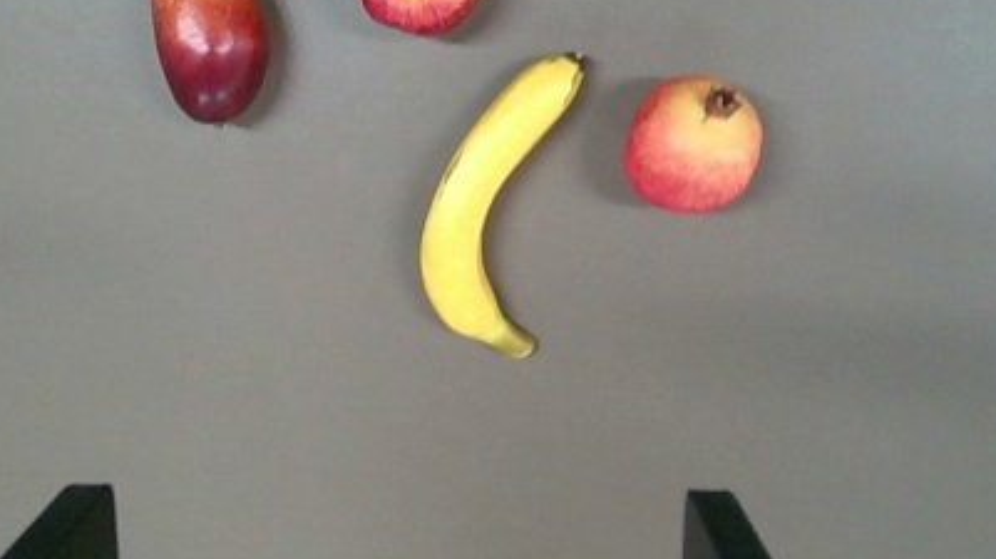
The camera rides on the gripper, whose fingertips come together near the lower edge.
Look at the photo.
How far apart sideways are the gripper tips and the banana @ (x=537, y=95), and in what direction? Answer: Right by 55 millimetres.
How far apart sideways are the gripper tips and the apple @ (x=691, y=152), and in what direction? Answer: Right by 136 millimetres.
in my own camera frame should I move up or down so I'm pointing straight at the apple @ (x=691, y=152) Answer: Up.
